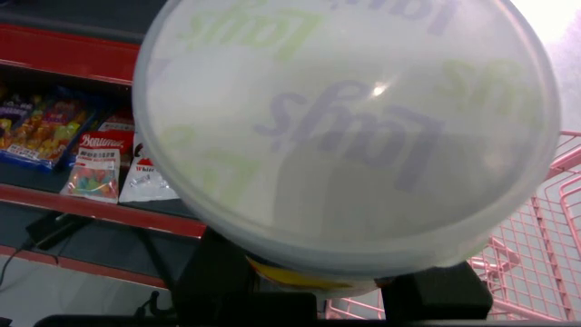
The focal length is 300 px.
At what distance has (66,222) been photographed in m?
1.00

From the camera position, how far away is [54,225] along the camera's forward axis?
0.99m

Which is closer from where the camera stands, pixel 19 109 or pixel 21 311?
pixel 19 109

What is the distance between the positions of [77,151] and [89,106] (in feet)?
0.43

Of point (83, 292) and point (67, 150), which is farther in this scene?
point (83, 292)

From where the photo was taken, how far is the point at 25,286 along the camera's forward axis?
979 mm

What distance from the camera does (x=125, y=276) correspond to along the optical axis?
0.97 m

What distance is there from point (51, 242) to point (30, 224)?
0.10 m

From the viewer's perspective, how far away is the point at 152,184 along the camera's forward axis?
0.65 meters

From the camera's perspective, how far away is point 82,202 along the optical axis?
646mm

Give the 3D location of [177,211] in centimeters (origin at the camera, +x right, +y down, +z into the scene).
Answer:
(-23.8, 10.2, 63.8)

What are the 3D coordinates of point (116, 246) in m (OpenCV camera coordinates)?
(-0.570, 0.275, 0.983)

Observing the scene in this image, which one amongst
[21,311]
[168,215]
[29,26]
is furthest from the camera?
[21,311]

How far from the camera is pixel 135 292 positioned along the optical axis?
97.8cm

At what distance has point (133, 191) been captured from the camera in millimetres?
644

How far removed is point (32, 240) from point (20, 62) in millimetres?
943

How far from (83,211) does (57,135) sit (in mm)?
199
